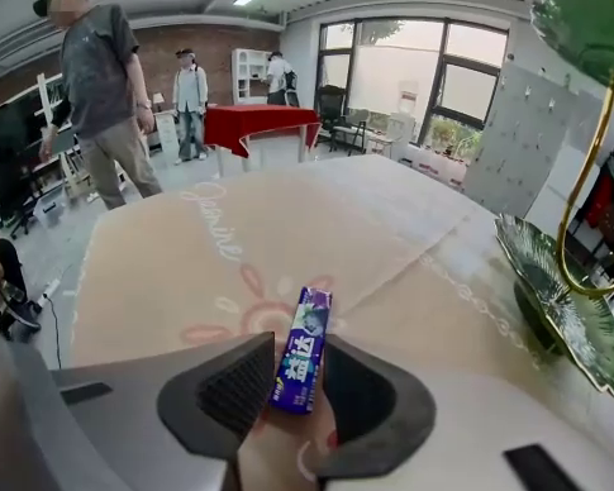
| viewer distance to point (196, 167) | 90 in. |
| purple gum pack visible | True. |
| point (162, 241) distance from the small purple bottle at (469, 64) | Small purple bottle not visible. |
